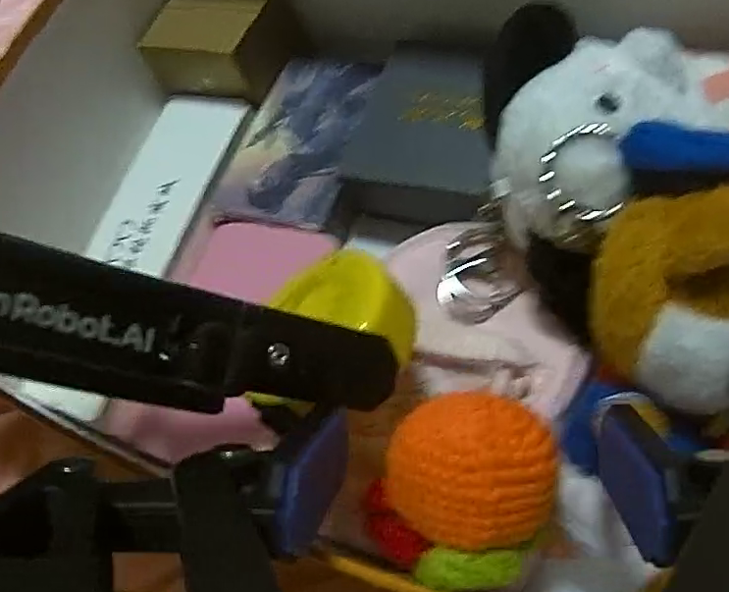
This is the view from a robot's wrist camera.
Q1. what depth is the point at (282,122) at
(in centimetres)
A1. 32.4 cm.

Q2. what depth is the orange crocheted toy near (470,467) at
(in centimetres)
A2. 13.5 cm.

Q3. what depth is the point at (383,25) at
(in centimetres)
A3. 32.0 cm.

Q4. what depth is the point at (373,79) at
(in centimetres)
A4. 31.8 cm.

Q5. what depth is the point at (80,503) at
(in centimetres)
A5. 8.2 cm.

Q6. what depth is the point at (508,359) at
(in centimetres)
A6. 22.1 cm.

